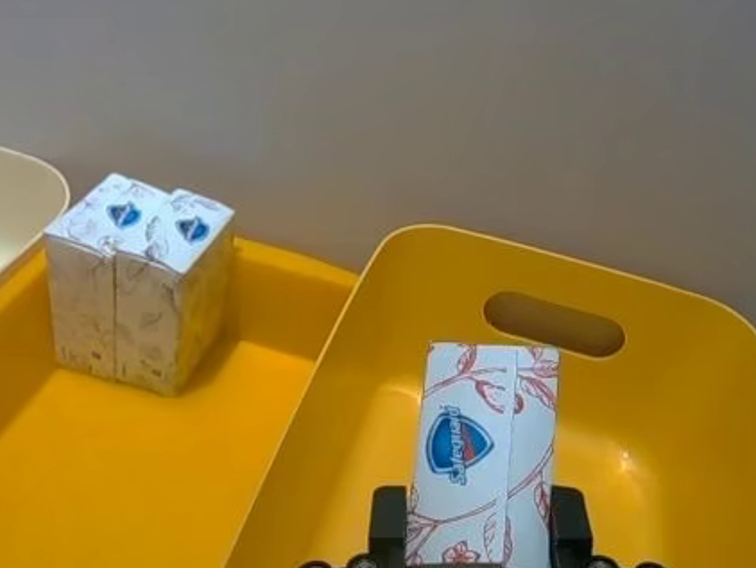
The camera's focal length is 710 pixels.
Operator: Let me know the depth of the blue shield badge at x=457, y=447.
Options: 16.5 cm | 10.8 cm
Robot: 16.5 cm
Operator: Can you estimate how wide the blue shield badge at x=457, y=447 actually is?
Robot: 1.3 cm.
